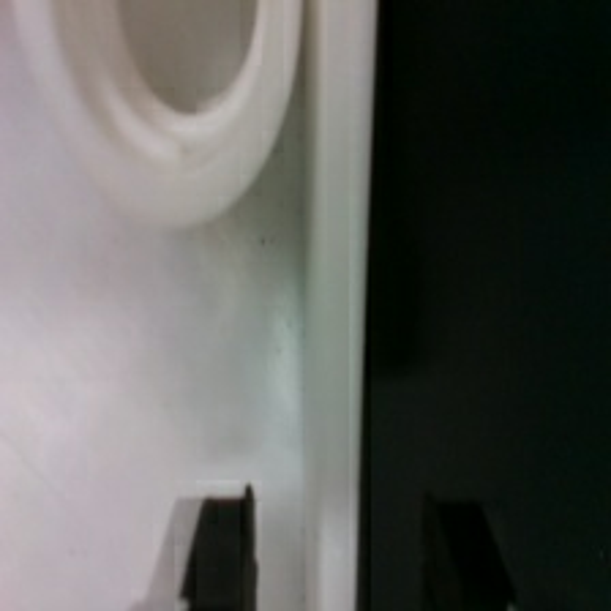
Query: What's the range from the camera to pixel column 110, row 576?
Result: Pixel column 110, row 576 sits about 4.0 in away.
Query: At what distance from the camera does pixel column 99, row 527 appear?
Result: Roughly 3.9 in.
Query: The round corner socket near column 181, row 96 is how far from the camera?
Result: Around 3.1 in.
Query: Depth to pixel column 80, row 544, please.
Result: Its depth is about 3.9 in.
